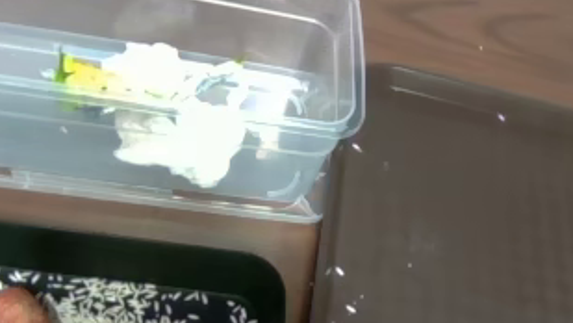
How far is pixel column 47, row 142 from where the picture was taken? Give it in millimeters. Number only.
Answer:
375
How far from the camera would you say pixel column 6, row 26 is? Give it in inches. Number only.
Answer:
17.9
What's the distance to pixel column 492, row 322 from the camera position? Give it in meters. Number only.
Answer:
0.402
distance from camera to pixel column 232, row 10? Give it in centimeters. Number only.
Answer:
44.1
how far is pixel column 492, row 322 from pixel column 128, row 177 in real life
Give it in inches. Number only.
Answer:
10.4
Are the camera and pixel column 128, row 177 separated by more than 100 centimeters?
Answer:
no
